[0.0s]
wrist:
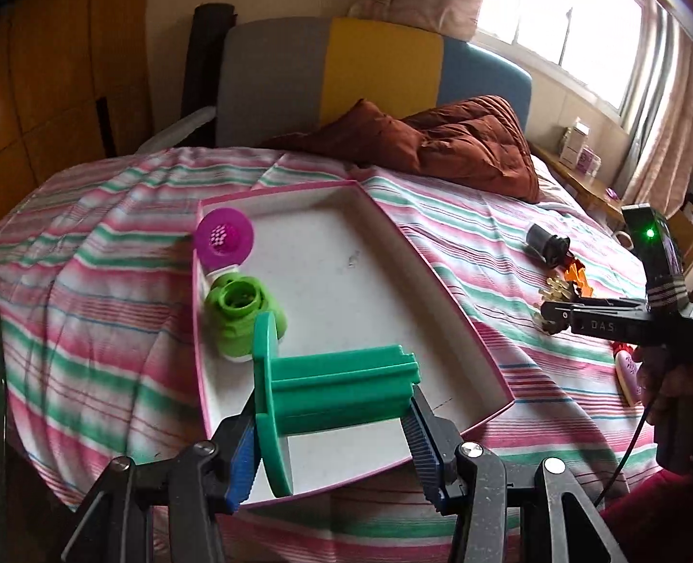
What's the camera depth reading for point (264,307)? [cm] 18.6
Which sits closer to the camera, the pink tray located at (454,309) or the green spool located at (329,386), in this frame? green spool
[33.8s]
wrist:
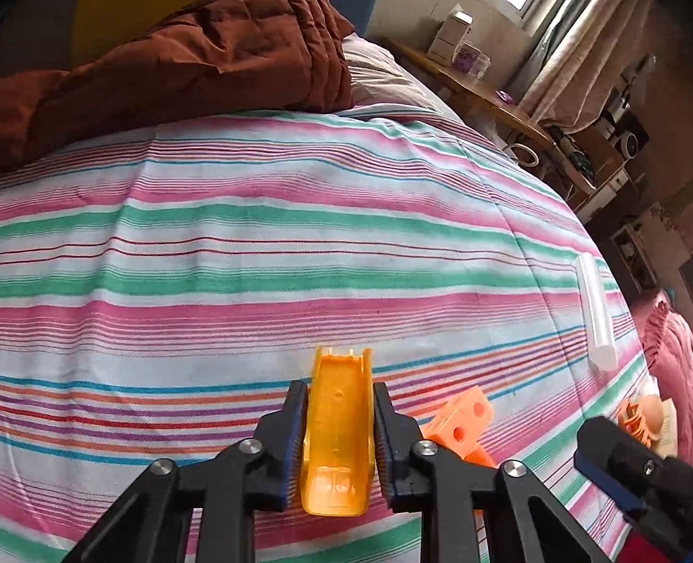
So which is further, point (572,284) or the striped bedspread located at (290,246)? point (572,284)
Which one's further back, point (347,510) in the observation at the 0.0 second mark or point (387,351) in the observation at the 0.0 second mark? point (347,510) in the observation at the 0.0 second mark
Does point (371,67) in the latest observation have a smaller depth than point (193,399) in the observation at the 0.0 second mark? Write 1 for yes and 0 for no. 0
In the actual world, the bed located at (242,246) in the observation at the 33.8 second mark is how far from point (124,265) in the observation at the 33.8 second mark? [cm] 6.5
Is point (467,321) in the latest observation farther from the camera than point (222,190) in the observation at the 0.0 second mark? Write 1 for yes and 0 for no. 0
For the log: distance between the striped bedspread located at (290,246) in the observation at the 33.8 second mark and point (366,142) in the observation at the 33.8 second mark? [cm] 14.7
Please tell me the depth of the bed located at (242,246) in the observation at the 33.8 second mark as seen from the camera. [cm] 15.1
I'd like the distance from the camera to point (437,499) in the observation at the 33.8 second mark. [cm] 5.3
